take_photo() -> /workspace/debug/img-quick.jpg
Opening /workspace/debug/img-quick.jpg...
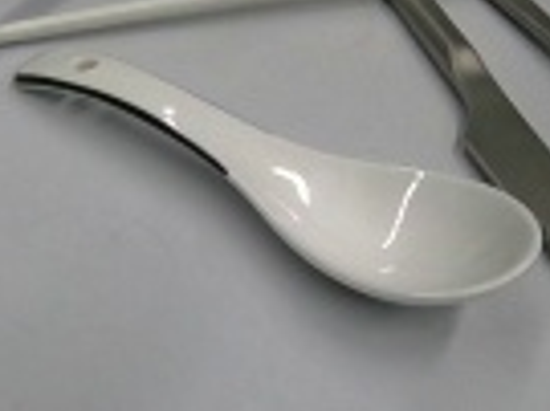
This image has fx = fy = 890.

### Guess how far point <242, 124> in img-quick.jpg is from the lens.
210 mm from the camera.

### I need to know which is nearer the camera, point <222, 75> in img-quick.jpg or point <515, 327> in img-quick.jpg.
Point <515, 327> in img-quick.jpg, I think.

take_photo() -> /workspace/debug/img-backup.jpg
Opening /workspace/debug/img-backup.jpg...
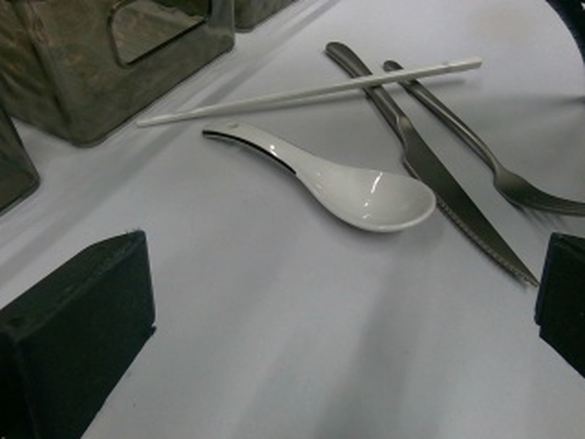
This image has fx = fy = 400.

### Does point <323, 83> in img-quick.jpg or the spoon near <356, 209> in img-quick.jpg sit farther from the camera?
Point <323, 83> in img-quick.jpg, I'd say.

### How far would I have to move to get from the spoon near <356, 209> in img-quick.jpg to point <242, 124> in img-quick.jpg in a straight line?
Approximately 34 mm.

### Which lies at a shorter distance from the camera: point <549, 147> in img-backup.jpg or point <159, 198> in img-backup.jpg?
The closer one is point <159, 198> in img-backup.jpg.

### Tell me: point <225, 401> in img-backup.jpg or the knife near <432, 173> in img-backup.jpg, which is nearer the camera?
Pretty sure it's point <225, 401> in img-backup.jpg.

